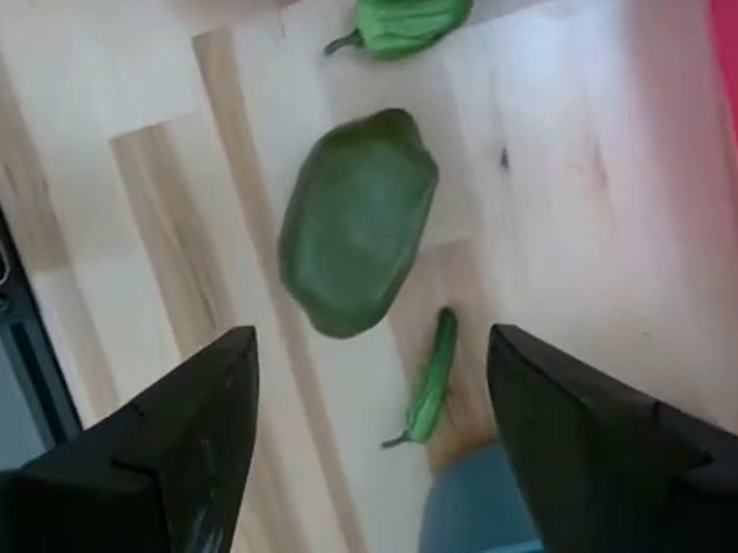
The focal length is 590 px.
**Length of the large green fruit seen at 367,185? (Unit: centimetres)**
8 cm

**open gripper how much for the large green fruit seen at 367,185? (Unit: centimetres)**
4 cm

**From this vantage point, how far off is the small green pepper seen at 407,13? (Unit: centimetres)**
19 cm

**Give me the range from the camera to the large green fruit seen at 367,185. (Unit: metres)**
0.18 m

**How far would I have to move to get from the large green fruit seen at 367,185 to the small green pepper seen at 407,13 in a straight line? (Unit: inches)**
2 in

